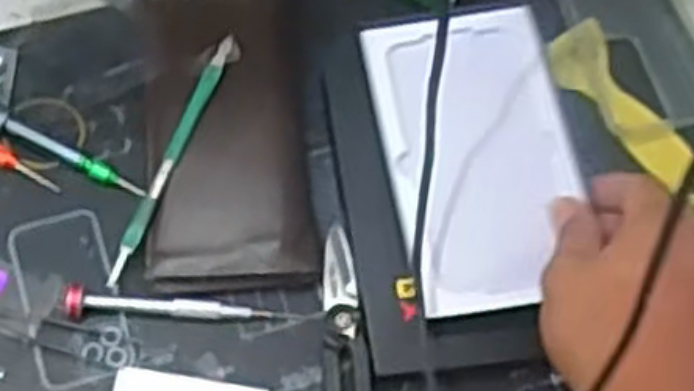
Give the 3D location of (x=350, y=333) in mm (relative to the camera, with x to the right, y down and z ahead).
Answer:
(2, 68, 547)

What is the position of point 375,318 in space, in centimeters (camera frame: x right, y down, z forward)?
(1.4, 6.1, 55.3)

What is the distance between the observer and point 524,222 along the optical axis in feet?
1.860

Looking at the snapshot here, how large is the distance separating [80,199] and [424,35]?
206mm

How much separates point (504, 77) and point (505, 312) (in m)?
0.133

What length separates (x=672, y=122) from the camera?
0.626m

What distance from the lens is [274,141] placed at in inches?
22.66

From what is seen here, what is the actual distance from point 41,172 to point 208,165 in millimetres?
91

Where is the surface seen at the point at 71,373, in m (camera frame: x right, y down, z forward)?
(-0.135, 0.087, 0.536)

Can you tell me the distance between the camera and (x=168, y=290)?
551 mm

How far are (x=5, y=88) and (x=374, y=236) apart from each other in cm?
21.6

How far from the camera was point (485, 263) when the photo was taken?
558 mm

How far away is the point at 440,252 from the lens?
56.1cm

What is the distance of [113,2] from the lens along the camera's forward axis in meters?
0.621

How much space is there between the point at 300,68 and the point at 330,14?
0.040 meters

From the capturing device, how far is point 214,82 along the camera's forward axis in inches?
22.91

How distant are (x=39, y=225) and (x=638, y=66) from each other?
345mm

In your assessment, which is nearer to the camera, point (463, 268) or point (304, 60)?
point (463, 268)

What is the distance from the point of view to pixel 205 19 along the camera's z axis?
592 millimetres
